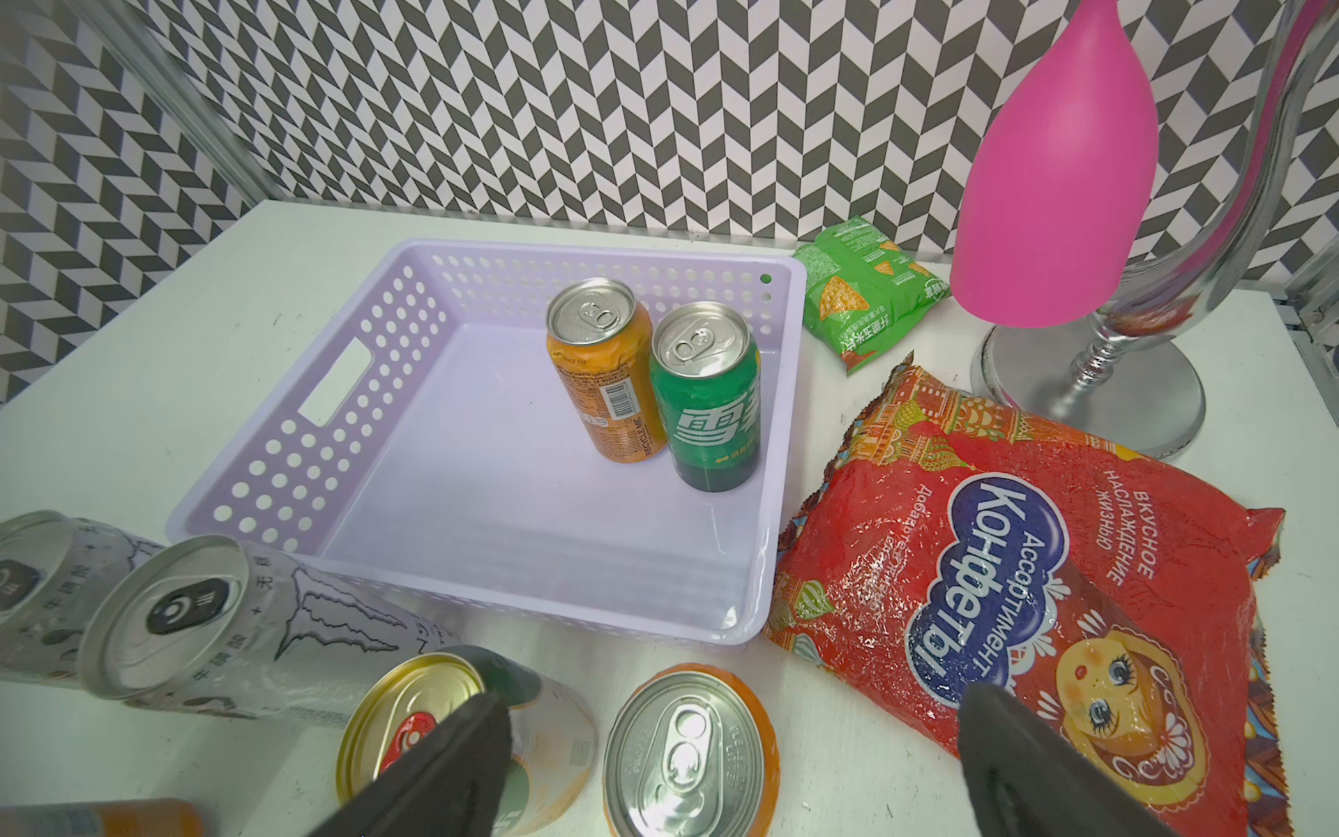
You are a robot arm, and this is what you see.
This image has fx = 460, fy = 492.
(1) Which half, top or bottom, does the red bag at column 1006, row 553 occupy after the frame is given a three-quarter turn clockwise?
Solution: top
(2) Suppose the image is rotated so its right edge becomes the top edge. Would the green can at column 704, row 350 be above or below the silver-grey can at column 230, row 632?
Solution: above
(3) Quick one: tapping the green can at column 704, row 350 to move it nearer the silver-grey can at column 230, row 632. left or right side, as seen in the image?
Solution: right
